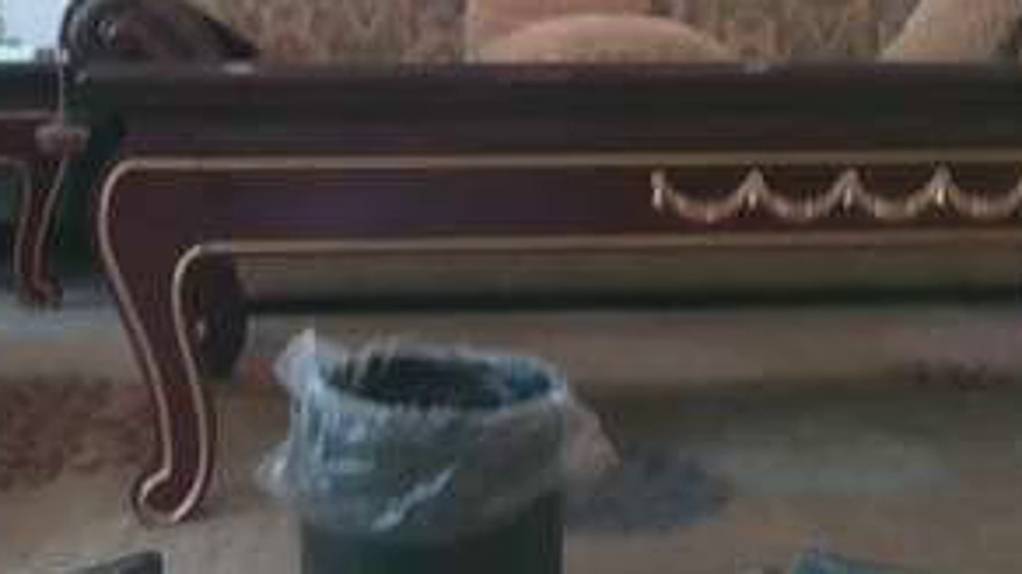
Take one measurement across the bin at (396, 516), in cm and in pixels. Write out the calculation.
Actual size: about 21.1 cm
Opposite edges: (291, 513), (563, 522)
Size in pixels = sqrt((563 - 291)^2 + (522 - 513)^2) = 272 px
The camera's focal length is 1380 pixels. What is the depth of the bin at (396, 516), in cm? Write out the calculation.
Depth = focal length * actual size / size in pixels = 1380 * 21.1 / 272 = 107.1 cm
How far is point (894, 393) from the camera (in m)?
2.116
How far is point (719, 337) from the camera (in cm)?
253.3
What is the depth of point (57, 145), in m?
2.720
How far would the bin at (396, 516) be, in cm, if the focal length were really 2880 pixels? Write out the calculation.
Depth = focal length * actual size / size in pixels = 2880 * 21.1 / 272 = 223.4 cm
